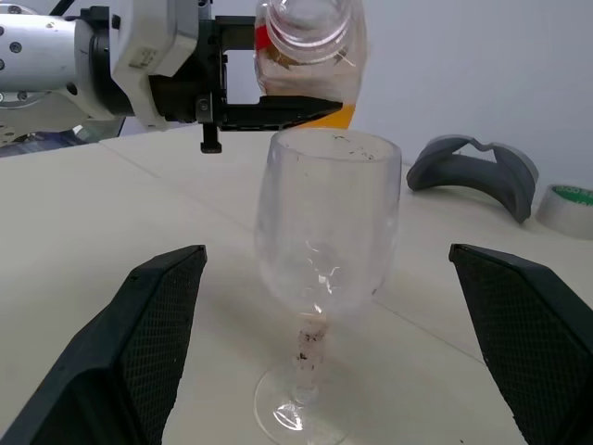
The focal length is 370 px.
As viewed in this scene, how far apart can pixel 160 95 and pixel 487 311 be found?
0.622ft

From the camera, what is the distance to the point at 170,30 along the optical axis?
0.481 feet

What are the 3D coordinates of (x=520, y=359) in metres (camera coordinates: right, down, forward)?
(0.046, 0.027, 0.072)

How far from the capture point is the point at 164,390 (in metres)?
0.072

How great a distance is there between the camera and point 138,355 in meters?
0.062

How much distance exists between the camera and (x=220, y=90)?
205 millimetres

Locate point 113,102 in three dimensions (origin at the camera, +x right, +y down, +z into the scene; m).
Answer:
(-0.103, -0.070, 0.208)

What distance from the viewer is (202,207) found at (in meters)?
0.494

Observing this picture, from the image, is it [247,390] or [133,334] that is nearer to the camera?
[133,334]

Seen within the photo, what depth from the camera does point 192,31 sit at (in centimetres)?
15.4

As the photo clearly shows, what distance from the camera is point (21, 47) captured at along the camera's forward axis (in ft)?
0.618

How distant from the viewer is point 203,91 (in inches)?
7.97

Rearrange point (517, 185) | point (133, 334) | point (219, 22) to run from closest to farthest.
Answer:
point (133, 334) → point (219, 22) → point (517, 185)

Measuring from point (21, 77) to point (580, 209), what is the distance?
0.658 metres

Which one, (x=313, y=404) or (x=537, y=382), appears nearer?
(x=537, y=382)

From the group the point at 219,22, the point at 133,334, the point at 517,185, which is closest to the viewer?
the point at 133,334

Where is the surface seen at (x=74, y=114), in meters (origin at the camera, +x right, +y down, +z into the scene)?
(-0.129, -0.065, 0.214)

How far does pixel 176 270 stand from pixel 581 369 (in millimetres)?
77

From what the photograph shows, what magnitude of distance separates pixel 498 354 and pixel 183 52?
0.530ft

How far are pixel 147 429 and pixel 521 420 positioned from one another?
73 mm

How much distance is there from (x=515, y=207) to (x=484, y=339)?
52.7cm

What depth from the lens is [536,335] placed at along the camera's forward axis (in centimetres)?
6.8

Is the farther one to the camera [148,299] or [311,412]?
[311,412]
